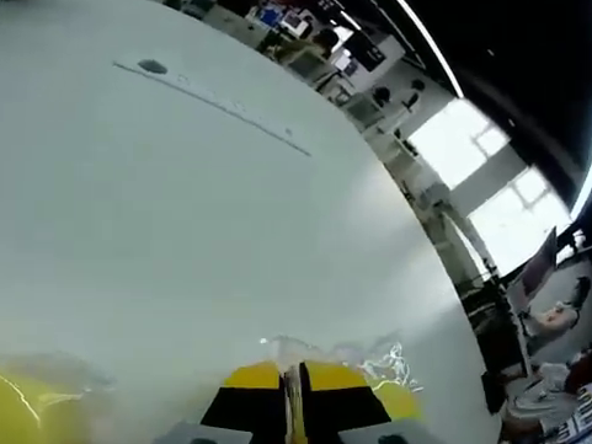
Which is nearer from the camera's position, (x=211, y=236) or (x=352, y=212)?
(x=211, y=236)

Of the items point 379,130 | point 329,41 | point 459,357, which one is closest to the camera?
point 459,357

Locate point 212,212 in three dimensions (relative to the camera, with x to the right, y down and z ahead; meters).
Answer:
(-0.058, -0.007, 0.175)

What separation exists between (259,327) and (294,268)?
0.064m

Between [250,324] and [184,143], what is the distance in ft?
0.510

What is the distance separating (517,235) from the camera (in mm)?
3225

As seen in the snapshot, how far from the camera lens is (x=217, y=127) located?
25.2cm

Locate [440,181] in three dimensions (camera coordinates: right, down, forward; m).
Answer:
(2.566, -0.763, 4.120)

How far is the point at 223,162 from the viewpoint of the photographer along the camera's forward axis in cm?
22.0

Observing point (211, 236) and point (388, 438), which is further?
point (211, 236)

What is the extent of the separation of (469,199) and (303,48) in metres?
3.770

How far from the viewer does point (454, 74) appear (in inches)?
151.70

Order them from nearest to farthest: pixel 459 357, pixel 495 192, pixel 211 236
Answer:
1. pixel 211 236
2. pixel 459 357
3. pixel 495 192

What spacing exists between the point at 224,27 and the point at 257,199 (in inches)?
107.04

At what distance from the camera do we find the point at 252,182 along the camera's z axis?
23.3cm

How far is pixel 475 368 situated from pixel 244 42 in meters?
3.122

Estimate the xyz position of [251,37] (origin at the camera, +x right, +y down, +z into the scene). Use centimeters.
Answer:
(-47.6, -203.3, 230.3)

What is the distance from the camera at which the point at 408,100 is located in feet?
9.709

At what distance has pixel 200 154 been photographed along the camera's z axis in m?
0.205

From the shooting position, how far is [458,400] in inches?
9.58

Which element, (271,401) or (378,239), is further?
(378,239)

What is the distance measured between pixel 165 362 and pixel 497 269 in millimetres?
4804

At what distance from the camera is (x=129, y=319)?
95 mm
